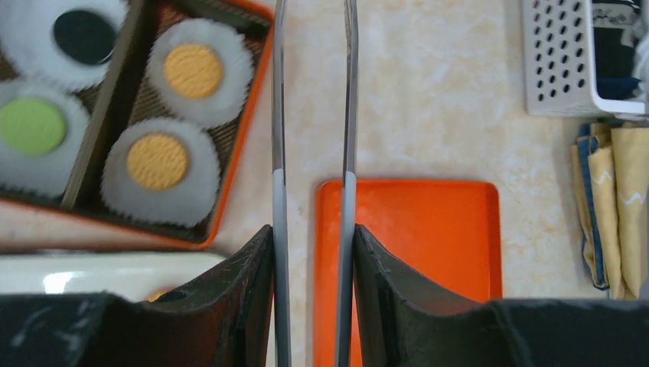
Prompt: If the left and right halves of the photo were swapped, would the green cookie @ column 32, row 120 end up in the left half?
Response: no

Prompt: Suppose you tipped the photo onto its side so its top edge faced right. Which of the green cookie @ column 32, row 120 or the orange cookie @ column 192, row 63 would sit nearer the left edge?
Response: the green cookie

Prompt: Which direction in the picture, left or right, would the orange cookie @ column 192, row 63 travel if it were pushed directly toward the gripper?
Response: right

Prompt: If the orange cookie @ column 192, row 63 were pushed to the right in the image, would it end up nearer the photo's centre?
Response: yes

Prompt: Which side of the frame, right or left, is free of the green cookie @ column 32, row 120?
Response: right

